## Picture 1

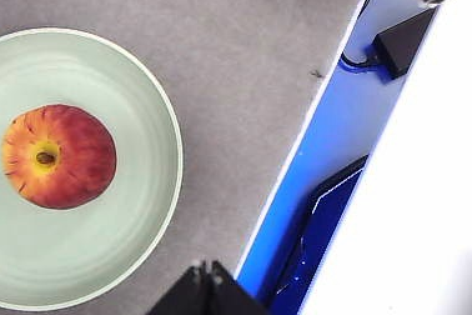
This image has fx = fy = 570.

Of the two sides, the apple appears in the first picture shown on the left.
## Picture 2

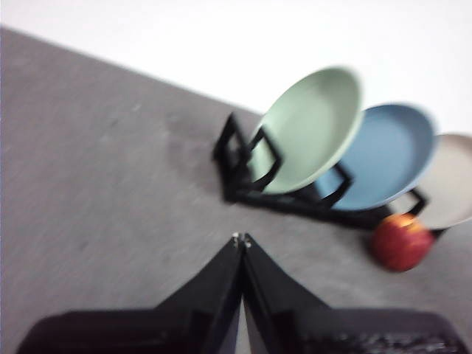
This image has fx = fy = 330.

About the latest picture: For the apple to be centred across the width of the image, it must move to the left.
